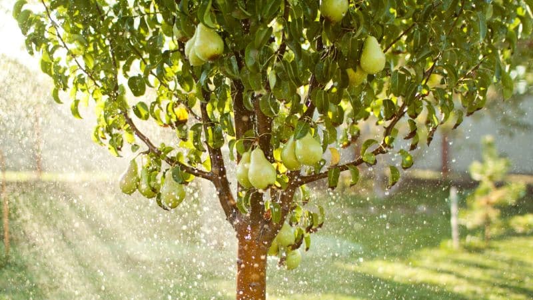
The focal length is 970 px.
The range from the camera to the cluster of pear located at (149, 191) is 2.4 m.
Between the green pear located at (260, 170) and the tree branch located at (218, 170), the one lying at greater depth is the tree branch.
The surface at (183, 15) sits 2.1 m from the camera.
The camera depth at the surface at (104, 65) is 2.4 m.
The estimated depth of the surface at (303, 4) from the camera is 1.9 m.
The camera sees the surface at (204, 41) at a depth of 2.0 m.
